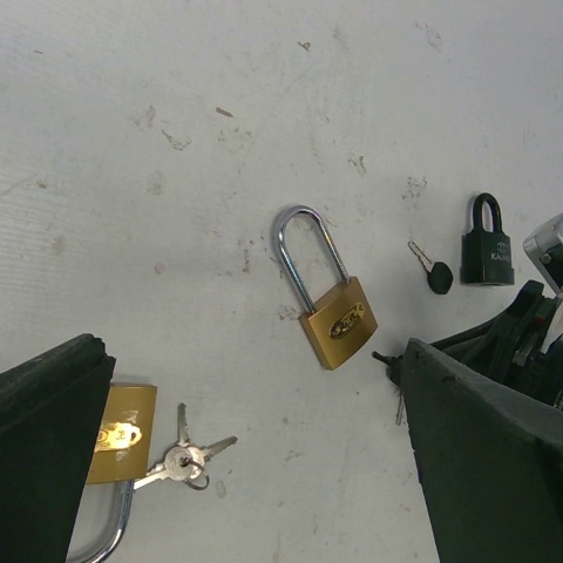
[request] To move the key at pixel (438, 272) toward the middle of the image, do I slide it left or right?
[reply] left
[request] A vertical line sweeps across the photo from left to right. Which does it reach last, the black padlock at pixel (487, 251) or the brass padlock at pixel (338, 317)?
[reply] the black padlock
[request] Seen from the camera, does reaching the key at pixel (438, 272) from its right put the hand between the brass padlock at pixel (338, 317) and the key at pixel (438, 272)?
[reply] no
